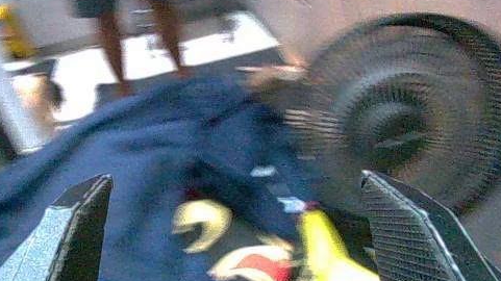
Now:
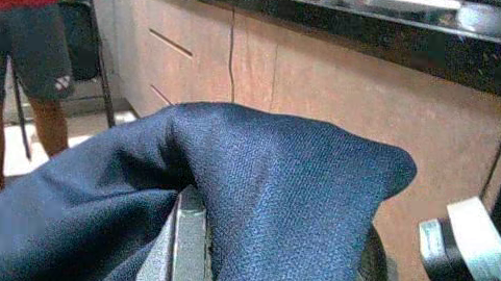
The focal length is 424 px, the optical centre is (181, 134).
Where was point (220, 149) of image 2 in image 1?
moved
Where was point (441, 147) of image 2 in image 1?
out of view
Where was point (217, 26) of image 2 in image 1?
out of view
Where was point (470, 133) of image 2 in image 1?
out of view
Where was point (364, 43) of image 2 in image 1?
out of view
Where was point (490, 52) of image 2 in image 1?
out of view
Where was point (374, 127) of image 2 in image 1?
out of view
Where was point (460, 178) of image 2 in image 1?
out of view
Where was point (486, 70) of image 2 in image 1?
out of view
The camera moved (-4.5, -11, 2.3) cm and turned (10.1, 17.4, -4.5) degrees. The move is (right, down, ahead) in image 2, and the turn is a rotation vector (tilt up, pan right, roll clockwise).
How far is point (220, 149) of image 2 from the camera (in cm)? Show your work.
Match in image 1: it moved, so can't triangulate
Depth: about 8.0 cm
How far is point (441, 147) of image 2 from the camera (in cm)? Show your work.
Match in image 1: out of view, so can't triangulate
Depth: about 52.9 cm
